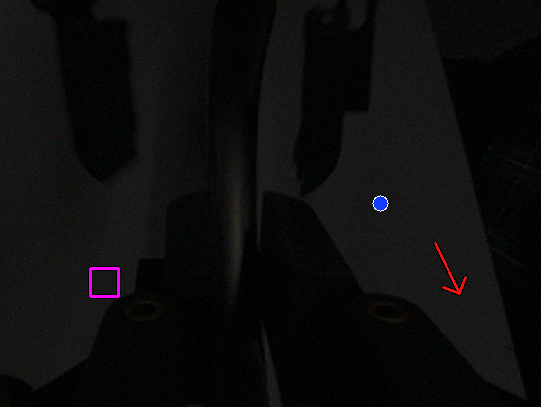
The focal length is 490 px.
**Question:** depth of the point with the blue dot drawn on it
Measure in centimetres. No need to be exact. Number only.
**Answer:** 19

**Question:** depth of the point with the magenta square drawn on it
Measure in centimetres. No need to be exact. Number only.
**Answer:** 16

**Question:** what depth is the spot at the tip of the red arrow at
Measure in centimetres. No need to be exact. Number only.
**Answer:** 18

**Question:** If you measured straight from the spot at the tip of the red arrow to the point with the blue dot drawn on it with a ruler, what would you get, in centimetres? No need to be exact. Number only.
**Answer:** 4

